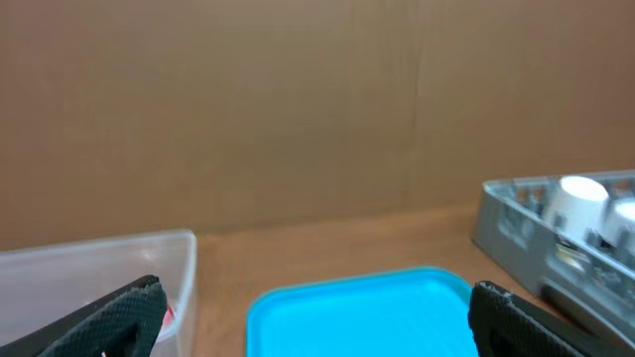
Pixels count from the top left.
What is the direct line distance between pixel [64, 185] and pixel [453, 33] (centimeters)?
76.1

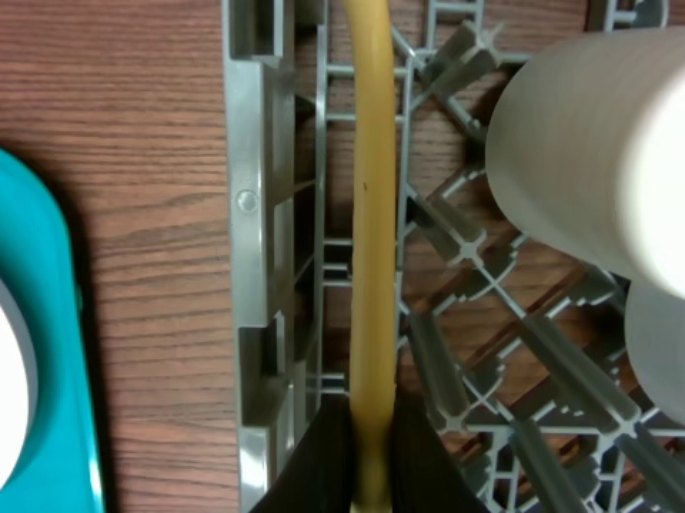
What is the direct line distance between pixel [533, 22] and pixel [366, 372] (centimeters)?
18.1

